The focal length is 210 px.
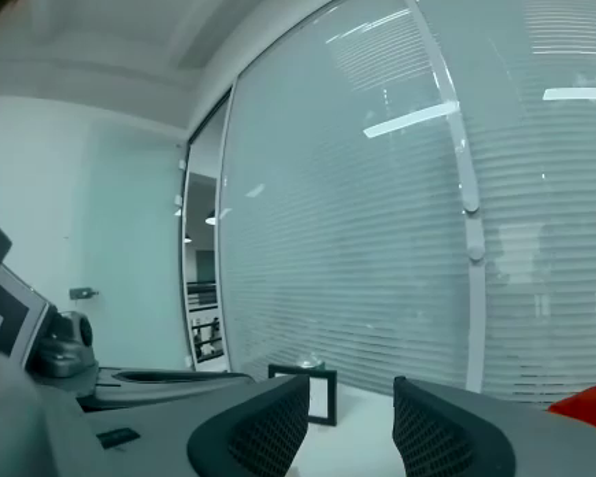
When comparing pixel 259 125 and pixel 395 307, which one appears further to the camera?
pixel 259 125

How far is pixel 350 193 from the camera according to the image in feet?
1.738

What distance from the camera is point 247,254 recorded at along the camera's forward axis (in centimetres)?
86.2

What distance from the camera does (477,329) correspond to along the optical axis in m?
0.259

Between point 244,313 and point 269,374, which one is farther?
point 244,313

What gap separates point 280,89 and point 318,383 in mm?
1065

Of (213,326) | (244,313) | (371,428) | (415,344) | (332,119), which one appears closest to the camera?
(371,428)

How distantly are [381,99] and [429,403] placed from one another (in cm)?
64.8

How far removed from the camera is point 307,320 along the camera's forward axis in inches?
23.37

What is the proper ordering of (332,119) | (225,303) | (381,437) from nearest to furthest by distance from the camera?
(381,437) < (332,119) < (225,303)

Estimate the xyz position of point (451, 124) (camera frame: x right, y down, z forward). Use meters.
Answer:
(0.306, -0.263, 0.345)

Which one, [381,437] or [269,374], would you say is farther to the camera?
[269,374]

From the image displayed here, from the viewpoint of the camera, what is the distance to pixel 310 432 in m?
0.278

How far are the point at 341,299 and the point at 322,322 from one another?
10.1cm

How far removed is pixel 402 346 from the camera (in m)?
0.379

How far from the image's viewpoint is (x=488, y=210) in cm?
28.4

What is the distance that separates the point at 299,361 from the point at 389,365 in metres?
0.217

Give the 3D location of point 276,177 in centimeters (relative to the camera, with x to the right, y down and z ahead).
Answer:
(-8.3, -22.0, 76.9)

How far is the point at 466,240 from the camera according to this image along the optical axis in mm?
312

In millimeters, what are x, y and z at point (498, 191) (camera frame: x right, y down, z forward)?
(361, -108, 273)

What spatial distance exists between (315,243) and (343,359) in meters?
0.337

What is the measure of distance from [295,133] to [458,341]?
2.593ft

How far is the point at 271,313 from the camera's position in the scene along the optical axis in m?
0.721
